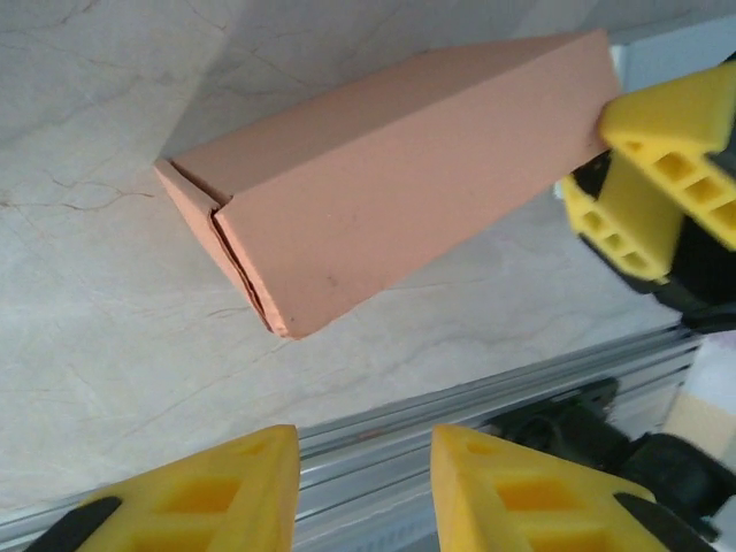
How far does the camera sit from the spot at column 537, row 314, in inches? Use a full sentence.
From where the picture was taken, the spot at column 537, row 314 is about 15in away.
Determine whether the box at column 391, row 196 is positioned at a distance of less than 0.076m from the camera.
No
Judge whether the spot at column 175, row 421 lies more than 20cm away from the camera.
Yes
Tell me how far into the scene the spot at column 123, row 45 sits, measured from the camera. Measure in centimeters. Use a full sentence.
In this image, the depth of the spot at column 123, row 45 is roughly 17cm.
